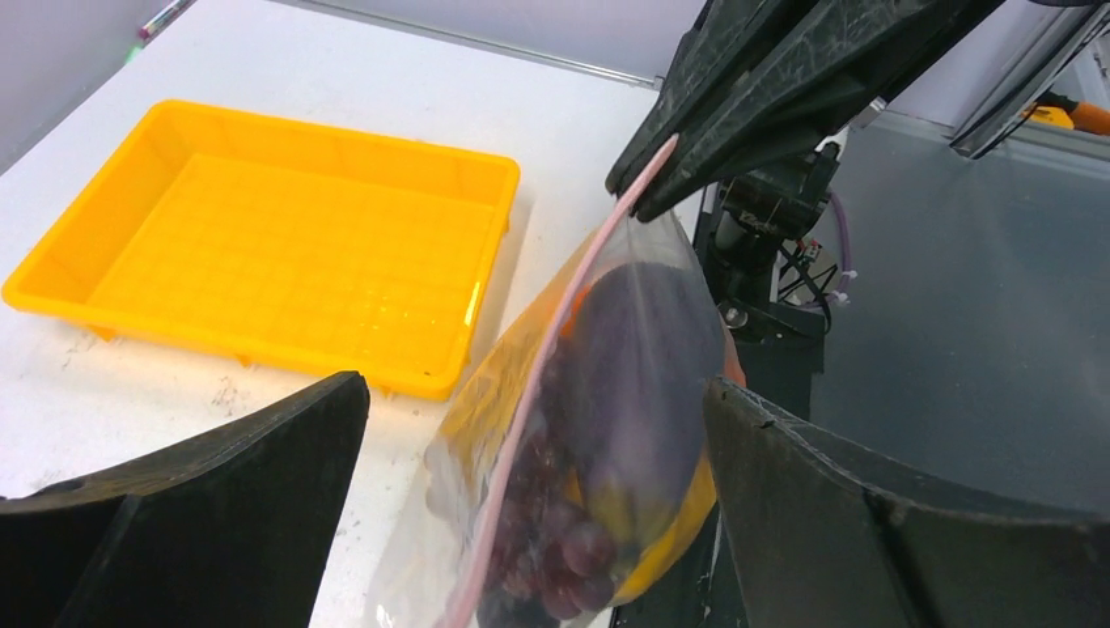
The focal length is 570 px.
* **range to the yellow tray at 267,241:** 55cm.
